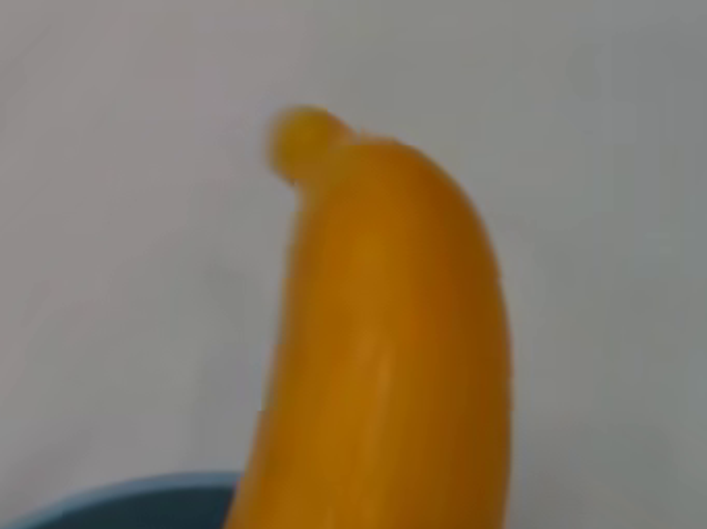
Which object, the spot at pixel [647, 335] or the spot at pixel [187, 42], has more distance to the camera?
A. the spot at pixel [187, 42]
B. the spot at pixel [647, 335]

A

hey which is further back, the spot at pixel [133, 351] or the spot at pixel [697, 457]
A. the spot at pixel [133, 351]
B. the spot at pixel [697, 457]

A

Of the spot at pixel [11, 50] and the spot at pixel [30, 343], which is a longer way from the camera?
A. the spot at pixel [11, 50]
B. the spot at pixel [30, 343]

A

Distance of the spot at pixel [413, 137] from camera < 800 millimeters?
A. No
B. Yes

B

Let me check the distance from the spot at pixel [697, 457] to the spot at pixel [187, 42].
A. 204 millimeters
B. 335 millimeters

A

